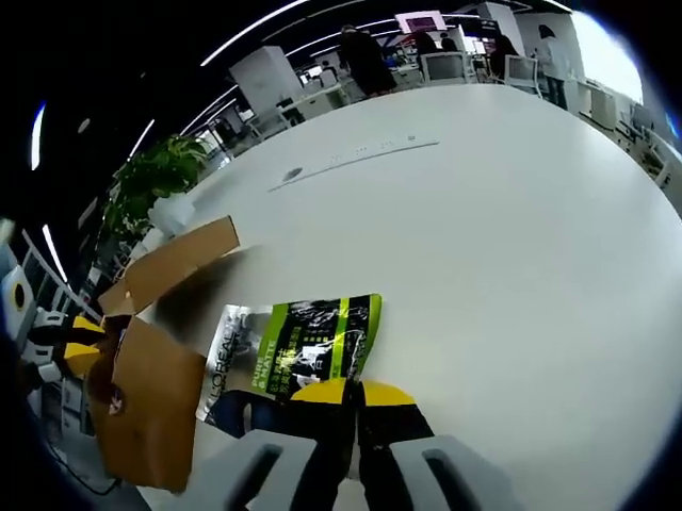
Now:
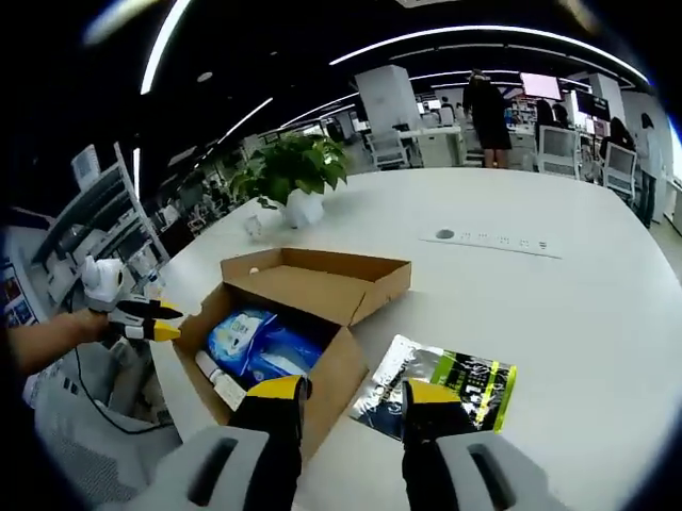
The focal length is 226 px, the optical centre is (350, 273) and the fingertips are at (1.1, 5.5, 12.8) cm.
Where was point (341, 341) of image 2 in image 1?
[134, 335]
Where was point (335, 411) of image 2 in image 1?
[184, 418]
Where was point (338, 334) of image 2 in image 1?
[126, 328]
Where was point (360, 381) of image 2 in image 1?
[202, 374]
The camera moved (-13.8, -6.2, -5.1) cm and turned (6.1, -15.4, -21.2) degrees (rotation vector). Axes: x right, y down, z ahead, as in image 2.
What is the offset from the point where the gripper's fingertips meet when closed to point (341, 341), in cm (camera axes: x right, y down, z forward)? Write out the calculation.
Match in image 1: (134, 335)
Lens distortion: too large to triangulate
Estimated depth ≈ 20.2 cm
Right of the camera = (x - centre x) * depth / focal length = (341 - 350) * 20.2 / 226 = -0.8 cm
Down from the camera = (y - centre y) * depth / focal length = (341 - 273) * 20.2 / 226 = 6.1 cm
From the fingertips = (right, down, depth) - fingertips = (-0.8, 6.1, 20.2) - (1.1, 5.5, 12.8) = (-1.9, 0.6, 7.4) cm
Would closing now pinch that exact spot? no
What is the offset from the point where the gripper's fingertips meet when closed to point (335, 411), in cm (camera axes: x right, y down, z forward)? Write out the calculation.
Match in image 1: (184, 418)
Lens distortion: too large to triangulate
Estimated depth ≈ 21.0 cm
Right of the camera ≈ -1.6 cm
Down from the camera ≈ 14.8 cm
From the fingertips = (right, down, depth) - fingertips = (-1.6, 14.8, 21.0) - (1.1, 5.5, 12.8) = (-2.7, 9.3, 8.2) cm
Would closing now pinch that exact spot? no
